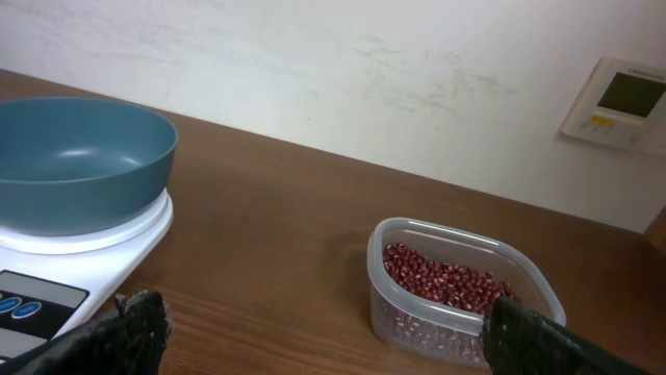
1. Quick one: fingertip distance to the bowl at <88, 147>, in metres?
0.369m
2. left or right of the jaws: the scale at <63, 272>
Left
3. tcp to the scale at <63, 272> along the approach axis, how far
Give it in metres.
0.135m
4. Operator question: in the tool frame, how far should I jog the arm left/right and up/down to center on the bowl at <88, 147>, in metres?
Left: 0.255m, down: 0.037m
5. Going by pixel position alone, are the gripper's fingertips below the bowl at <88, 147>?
Yes
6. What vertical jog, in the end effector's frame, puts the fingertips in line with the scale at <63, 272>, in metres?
Down: 0.097m
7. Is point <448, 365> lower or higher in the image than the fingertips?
Lower
